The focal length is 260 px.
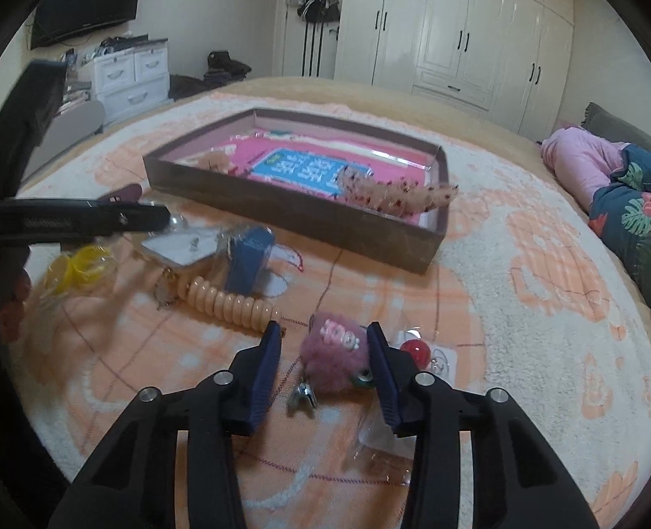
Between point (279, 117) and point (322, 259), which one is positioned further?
point (279, 117)

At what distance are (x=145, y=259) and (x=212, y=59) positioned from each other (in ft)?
8.277

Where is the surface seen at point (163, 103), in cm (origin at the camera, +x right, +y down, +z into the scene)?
(-101.1, -101.0, 114.2)

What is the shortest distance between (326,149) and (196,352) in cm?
29.8

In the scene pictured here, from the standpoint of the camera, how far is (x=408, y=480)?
78mm

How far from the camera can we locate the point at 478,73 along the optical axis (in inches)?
63.97

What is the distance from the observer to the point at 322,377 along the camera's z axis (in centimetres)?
10.1

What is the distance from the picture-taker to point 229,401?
6.7 cm

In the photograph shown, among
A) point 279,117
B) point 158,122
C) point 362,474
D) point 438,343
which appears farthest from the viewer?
point 158,122

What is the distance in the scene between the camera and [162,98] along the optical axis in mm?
1119

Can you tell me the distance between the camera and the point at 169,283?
129 mm

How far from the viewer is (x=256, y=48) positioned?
2.133 metres

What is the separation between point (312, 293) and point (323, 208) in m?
0.059

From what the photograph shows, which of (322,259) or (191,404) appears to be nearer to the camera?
(191,404)

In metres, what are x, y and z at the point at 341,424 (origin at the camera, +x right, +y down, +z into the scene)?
(0.007, 0.071, 0.099)

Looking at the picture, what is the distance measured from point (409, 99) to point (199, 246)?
128.7cm

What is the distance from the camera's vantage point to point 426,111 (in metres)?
0.807

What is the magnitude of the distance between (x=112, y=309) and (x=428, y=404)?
178 millimetres

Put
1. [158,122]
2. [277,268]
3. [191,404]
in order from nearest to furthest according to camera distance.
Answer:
[191,404] → [277,268] → [158,122]

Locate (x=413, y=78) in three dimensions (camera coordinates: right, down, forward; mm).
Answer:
(856, -1792, 1915)

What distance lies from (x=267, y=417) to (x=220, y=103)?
28.32 inches

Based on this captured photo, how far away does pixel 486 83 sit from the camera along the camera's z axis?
1.655 metres

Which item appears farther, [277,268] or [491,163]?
[491,163]
